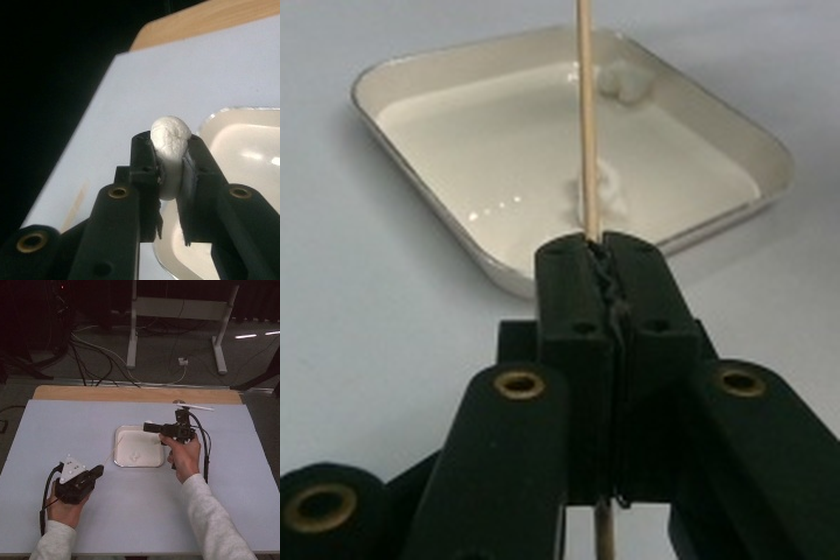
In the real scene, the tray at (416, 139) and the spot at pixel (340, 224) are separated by 2.3 inches, point to point.
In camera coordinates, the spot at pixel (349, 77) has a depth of 11.6 inches.
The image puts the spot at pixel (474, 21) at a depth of 13.8 inches.
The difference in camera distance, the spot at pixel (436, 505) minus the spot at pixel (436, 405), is -5.0 inches.
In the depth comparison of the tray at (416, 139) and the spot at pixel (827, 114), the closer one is the tray at (416, 139).
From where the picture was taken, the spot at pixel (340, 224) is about 8.9 inches away.
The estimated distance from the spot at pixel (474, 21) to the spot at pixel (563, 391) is 13.0 inches.
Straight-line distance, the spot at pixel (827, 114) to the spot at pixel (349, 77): 9.8 inches.
